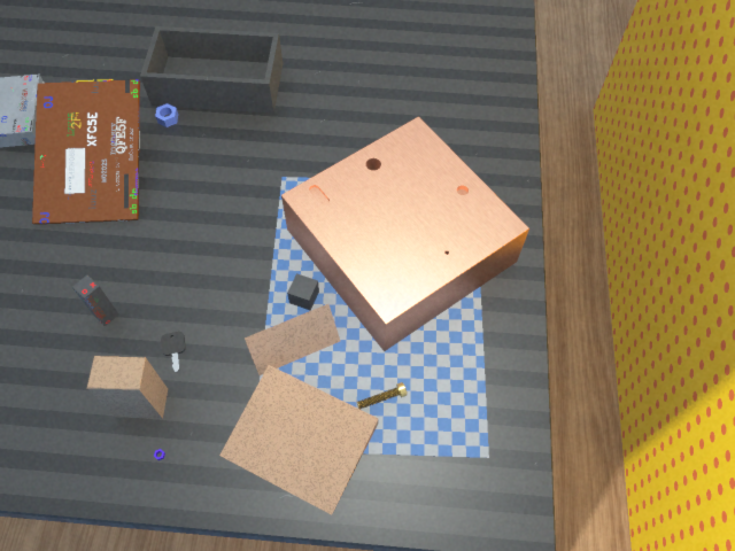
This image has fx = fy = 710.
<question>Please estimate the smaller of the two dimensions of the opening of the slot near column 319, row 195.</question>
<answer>about 12 mm</answer>
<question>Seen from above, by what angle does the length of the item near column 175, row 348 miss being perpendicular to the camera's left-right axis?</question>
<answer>about 13°</answer>
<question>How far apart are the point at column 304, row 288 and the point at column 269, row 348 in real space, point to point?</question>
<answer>about 80 mm</answer>
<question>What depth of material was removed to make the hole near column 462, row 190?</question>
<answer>about 8 mm</answer>
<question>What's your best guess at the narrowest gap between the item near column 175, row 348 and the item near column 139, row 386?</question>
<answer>about 20 mm</answer>
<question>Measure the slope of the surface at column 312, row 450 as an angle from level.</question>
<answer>about 10°</answer>
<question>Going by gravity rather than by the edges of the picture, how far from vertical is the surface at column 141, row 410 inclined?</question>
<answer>about 0°</answer>
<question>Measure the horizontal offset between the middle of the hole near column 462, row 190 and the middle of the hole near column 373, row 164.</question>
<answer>about 108 mm</answer>
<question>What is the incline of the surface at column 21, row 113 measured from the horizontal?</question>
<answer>about 0°</answer>
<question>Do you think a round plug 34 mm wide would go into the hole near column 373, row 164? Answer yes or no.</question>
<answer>no</answer>
